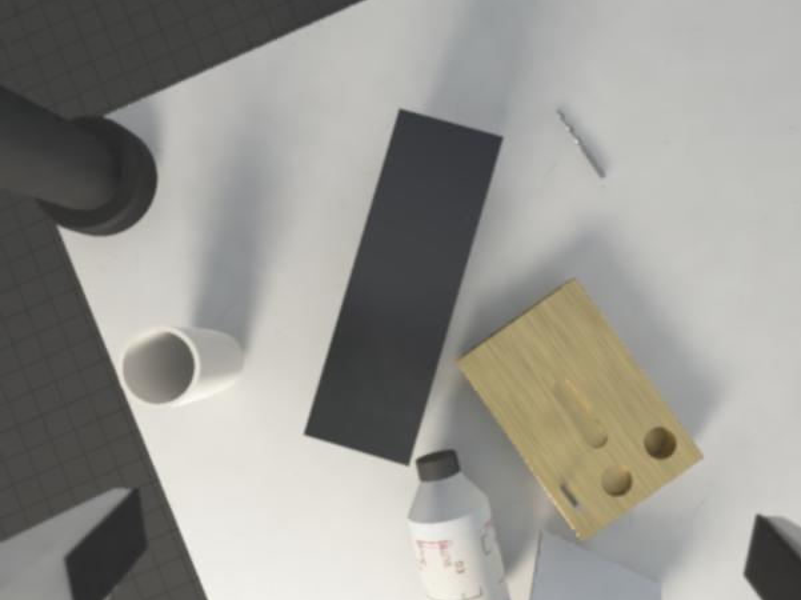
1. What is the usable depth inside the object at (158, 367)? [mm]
About 78 millimetres
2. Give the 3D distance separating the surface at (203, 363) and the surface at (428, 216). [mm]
About 168 millimetres
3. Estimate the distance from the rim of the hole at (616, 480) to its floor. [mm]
About 9 millimetres
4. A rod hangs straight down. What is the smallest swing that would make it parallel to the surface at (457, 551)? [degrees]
About 86 degrees
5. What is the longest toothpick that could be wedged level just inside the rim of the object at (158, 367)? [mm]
About 46 millimetres
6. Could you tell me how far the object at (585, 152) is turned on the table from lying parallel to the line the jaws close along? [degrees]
About 55 degrees
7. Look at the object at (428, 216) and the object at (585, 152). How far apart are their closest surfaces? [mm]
About 69 millimetres
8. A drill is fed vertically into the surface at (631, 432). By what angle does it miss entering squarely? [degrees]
About 0 degrees
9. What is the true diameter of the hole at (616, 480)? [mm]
About 22 millimetres
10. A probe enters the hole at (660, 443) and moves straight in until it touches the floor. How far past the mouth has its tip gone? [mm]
About 21 millimetres
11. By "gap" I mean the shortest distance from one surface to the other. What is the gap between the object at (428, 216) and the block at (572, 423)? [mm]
About 12 millimetres
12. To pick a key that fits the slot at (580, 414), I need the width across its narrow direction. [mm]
About 15 millimetres
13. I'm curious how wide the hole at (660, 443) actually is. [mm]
About 23 millimetres
